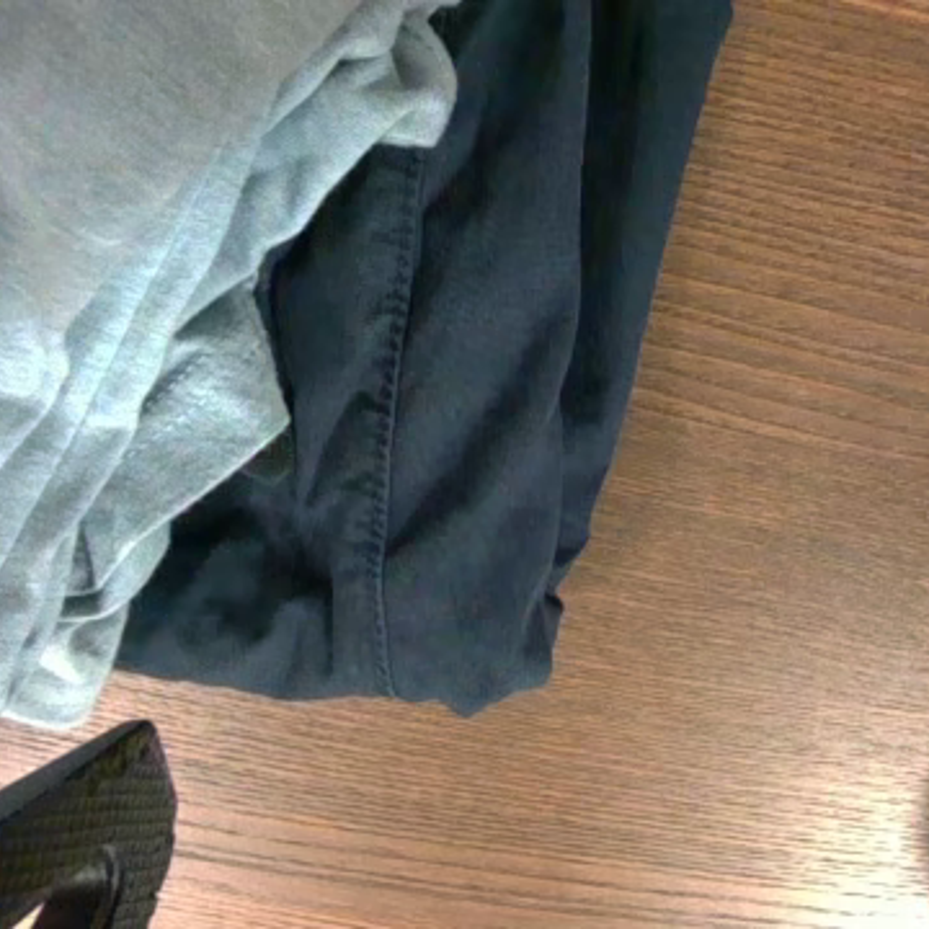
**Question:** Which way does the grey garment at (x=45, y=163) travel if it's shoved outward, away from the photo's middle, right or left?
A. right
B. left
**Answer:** B.

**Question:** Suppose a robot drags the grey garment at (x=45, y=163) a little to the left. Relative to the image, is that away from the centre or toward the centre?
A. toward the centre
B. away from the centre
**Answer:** B.

